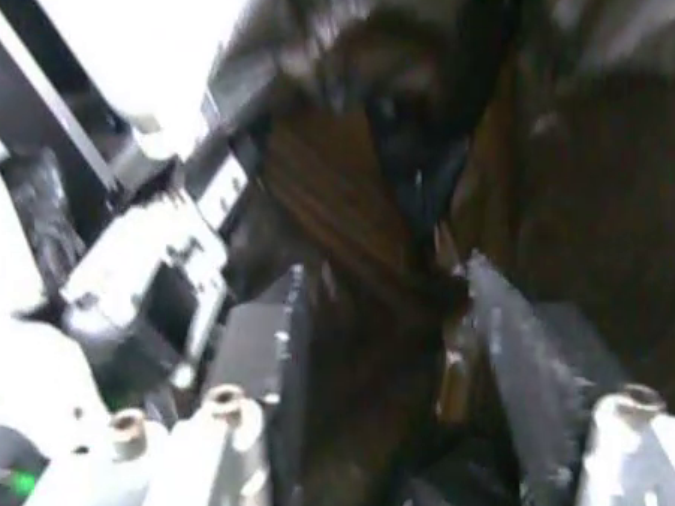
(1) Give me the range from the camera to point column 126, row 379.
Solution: 196 mm
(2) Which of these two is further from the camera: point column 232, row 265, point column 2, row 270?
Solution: Point column 232, row 265
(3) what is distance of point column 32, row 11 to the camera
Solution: 1139 mm
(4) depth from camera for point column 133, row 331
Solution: 186 mm
